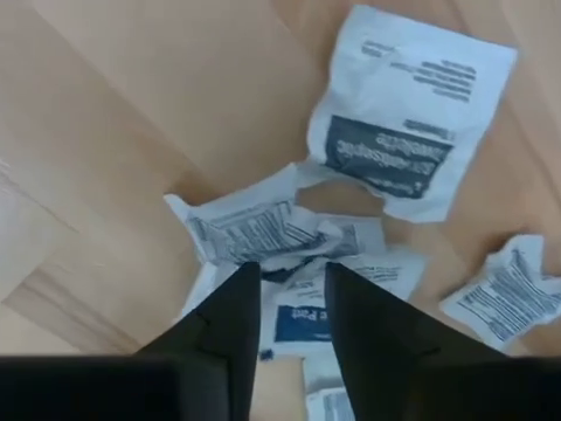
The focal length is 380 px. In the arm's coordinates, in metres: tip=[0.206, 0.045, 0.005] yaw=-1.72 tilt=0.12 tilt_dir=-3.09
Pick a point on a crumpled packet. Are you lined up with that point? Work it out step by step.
Crumpled packet: at (269, 228)
Where the gripper would land: (293, 271)
Offset right in the image ~ -0.007 m
Offset up in the image ~ 0.014 m
Image right, in the arm's axes = (cos(yaw), sin(yaw)) = (cos(-1.72), sin(-1.72)) = (-0.149, -0.989)
Image up, in the arm's axes = (-sin(yaw), cos(yaw)) = (0.989, -0.149)
Move = offset right * image right + offset up * image up = -0.007 * (-0.149, -0.989) + 0.014 * (0.989, -0.149) = (0.015, 0.005) m
Goal = tip + move = (0.206, 0.045) + (0.015, 0.005) = (0.221, 0.050) m
Length of the move = sqrt(0.015**2 + 0.005**2) = 0.016 m
Lined up (within 0.02 m)? 0.016 < 0.02, so yes
